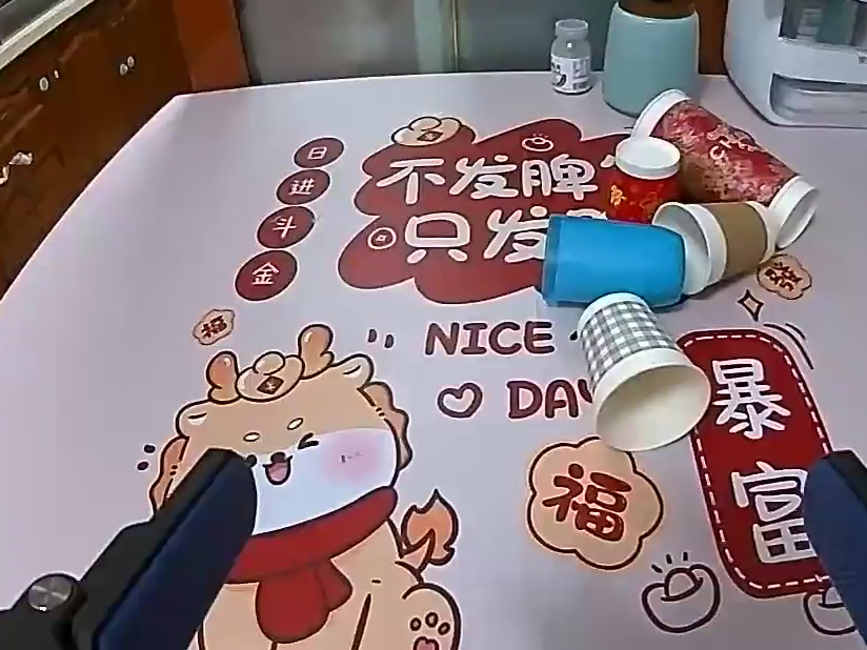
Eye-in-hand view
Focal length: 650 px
**Question:** Moving straight at a fixed speed, which of the long red patterned cup located at [727, 164] or the checked cup located at [637, 367] would take the camera fewer seconds to touch?
**Answer:** the checked cup

**Question:** If depth is the z coordinate along the optical axis, pointing away from the lens, is the depth of the checked cup located at [637, 367] higher than that of the small white bottle located at [573, 60]?
**Answer:** no

**Question:** With y growing downward, would a filter keeping objects whose y is greater than the y of the teal canister keep the long red patterned cup located at [727, 164]?
**Answer:** yes

**Question:** Comparing closeness to the camera, which of these claims is a mistake: the teal canister is nearer or the blue cup located at [609, 263] is nearer?
**Answer:** the teal canister is nearer

